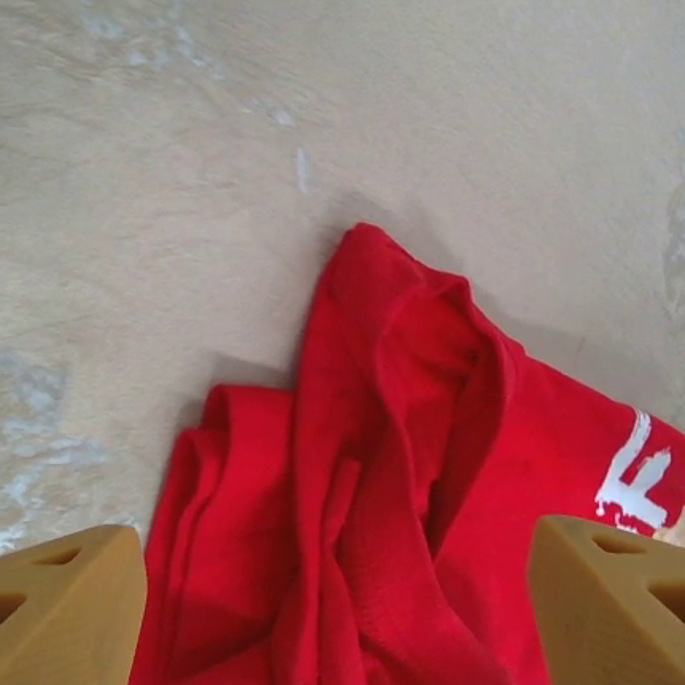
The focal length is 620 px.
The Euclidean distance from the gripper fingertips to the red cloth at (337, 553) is 100mm.
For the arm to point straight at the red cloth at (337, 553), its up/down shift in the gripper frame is 73mm down.
